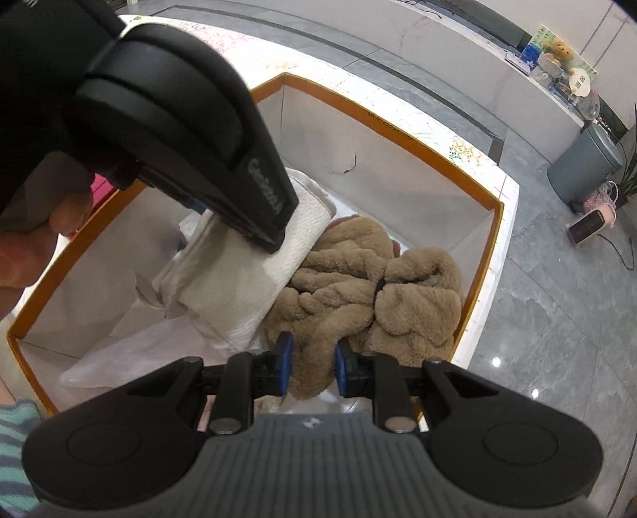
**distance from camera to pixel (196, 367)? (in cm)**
8.2 cm

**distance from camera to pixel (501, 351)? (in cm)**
70.2 cm

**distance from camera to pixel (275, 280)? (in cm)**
16.3 cm

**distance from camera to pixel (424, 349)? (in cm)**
13.0 cm

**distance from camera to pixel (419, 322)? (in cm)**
13.2 cm

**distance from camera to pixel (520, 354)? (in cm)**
70.7 cm

